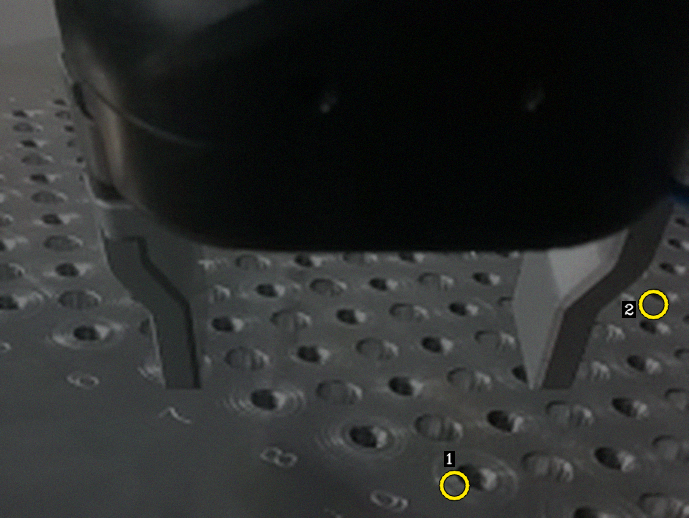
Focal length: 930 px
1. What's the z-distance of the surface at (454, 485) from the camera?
~15.4cm
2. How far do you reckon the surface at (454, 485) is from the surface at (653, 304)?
~9.9cm
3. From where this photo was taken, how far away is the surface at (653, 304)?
~23.1cm
